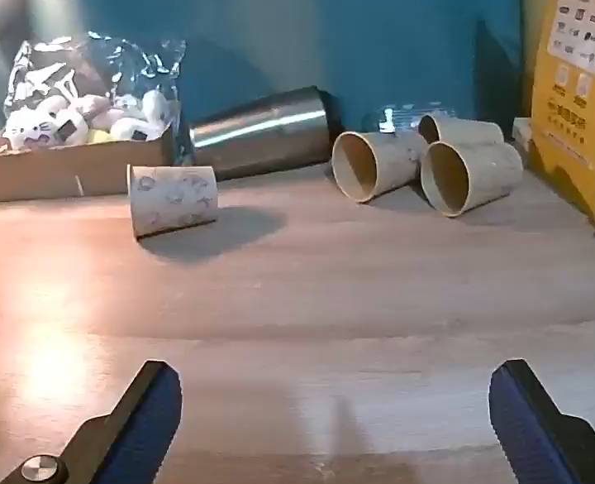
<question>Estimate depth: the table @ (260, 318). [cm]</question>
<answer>In this image, the depth of the table @ (260, 318) is roughly 37.4 centimetres.</answer>
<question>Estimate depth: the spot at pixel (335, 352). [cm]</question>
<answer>In this image, the depth of the spot at pixel (335, 352) is roughly 33.7 centimetres.</answer>
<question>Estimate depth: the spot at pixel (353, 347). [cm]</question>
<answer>In this image, the depth of the spot at pixel (353, 347) is roughly 34.1 centimetres.</answer>
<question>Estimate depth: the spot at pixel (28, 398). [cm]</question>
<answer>In this image, the depth of the spot at pixel (28, 398) is roughly 31.1 centimetres.</answer>
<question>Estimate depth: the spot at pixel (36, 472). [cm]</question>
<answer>In this image, the depth of the spot at pixel (36, 472) is roughly 7.2 centimetres.</answer>
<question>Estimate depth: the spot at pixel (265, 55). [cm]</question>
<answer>In this image, the depth of the spot at pixel (265, 55) is roughly 59.8 centimetres.</answer>
